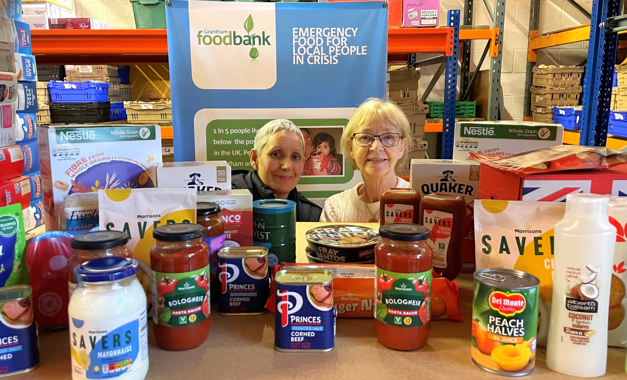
> What's the camera depth reading for pixel x=83, y=185?
About 105.6 cm.
> How far into the scene is the morrisons savers bag at x=520, y=243, counting from the camera?
About 86.0 cm.
> If I'm looking through this camera, how far away is the cardboard box at x=95, y=160?
About 105.8 cm.
> between pixel x=164, y=248 and pixel x=254, y=214 which is further from camera
Pixel x=254, y=214.
> How far away from the viewer does pixel x=536, y=241 sit?
About 85.6 cm.
